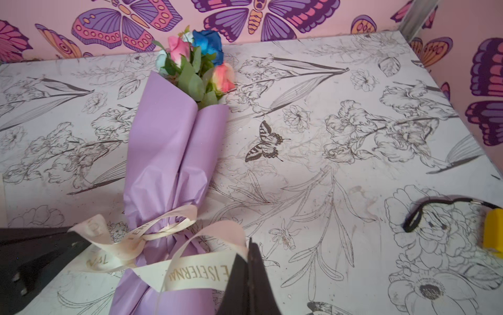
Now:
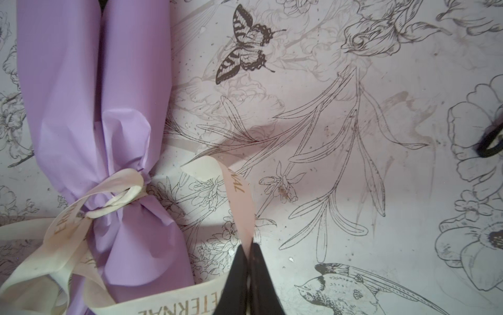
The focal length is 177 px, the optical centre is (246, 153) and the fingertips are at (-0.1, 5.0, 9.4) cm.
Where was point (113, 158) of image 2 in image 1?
[178, 197]
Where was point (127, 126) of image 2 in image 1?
[192, 179]
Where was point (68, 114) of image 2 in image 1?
[164, 165]
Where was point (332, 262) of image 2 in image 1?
[319, 301]
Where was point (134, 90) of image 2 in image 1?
[203, 158]
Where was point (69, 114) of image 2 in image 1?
[164, 165]
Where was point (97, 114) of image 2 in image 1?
[179, 168]
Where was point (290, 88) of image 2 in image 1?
[292, 172]
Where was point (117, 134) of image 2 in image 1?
[185, 182]
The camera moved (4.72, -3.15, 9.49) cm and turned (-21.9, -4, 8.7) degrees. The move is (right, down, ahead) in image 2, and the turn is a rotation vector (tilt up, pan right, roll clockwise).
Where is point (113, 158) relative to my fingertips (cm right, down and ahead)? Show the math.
Same point in image 1: (178, 197)
Lens distortion: small
Without the rotation = (178, 197) rotated by (21.9, 4, -8.7) degrees = (196, 137)
Parallax in x = 196 - 113 = 83 px
Pixels from centre = 196 - 246 = -50 px
Depth = (focal length * move right - pixels from centre * move ahead) / parallax = (177 * 4.72 - (-50) * 9.49) / 83 = (835.44 - (-474.5)) / 83 = 1309.94 / 83 = 15.8 cm
Right of the camera = (x - centre x) * depth / focal length = (113 - 246) * 15.8 / 177 = -11.9 cm
Down from the camera = (y - centre y) * depth / focal length = (158 - 153) * 15.8 / 177 = 0.4 cm
From the fingertips = (right, down, depth) - fingertips = (-11.9, 0.4, 15.8) - (-0.1, 5.0, 9.4) = (-11.8, -4.6, 6.4) cm
Between the fingers? no
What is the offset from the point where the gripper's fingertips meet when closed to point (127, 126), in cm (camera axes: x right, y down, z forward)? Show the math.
Same point in image 1: (192, 179)
Lens distortion: small
Without the rotation = (192, 179) rotated by (21.9, 4, -8.7) degrees = (204, 118)
Parallax in x = 204 - 127 = 77 px
Pixels from centre = 204 - 246 = -42 px
Depth = (focal length * move right - pixels from centre * move ahead) / parallax = (177 * 4.72 - (-42) * 9.49) / 77 = (835.44 - (-398.58)) / 77 = 1234.02 / 77 = 16.0 cm
Right of the camera ≈ -10.7 cm
Down from the camera ≈ -2.2 cm
From the fingertips = (right, down, depth) - fingertips = (-10.7, -2.2, 16.0) - (-0.1, 5.0, 9.4) = (-10.6, -7.2, 6.6) cm
Between the fingers? no
